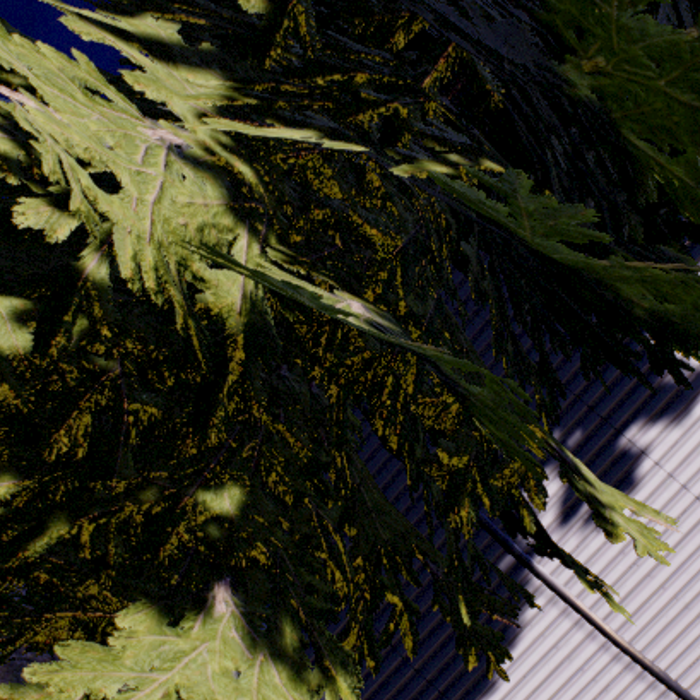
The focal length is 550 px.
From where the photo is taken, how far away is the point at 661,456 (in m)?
5.72

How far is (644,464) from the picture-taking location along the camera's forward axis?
5.76 meters

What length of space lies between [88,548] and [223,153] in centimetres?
219

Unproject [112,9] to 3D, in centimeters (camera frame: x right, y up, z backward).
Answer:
(-153, 222, -363)

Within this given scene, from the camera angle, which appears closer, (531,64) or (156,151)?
(156,151)

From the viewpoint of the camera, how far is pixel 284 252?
2997 mm

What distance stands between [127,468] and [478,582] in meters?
4.30

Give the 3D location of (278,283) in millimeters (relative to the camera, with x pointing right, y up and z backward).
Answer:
(-229, 219, -1795)

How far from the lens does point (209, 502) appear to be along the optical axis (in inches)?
143

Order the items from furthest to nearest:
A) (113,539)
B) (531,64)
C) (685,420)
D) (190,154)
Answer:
(685,420) → (113,539) → (531,64) → (190,154)

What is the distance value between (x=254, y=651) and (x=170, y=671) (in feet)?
1.49

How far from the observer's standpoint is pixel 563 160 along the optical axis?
4.06 m

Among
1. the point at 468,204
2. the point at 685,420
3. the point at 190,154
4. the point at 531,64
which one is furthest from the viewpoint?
the point at 685,420

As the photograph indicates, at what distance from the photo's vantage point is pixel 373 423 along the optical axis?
3.34 m

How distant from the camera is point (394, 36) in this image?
382 centimetres

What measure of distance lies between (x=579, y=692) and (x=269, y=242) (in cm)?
614

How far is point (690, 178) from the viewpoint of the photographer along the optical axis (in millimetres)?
2722

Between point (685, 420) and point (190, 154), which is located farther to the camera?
point (685, 420)

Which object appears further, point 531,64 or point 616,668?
point 616,668

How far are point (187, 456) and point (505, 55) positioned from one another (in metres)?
3.22

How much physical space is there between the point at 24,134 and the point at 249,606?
10.8 feet

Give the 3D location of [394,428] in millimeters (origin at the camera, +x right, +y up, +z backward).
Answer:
(293, -500, -3495)

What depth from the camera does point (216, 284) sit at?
2371 millimetres
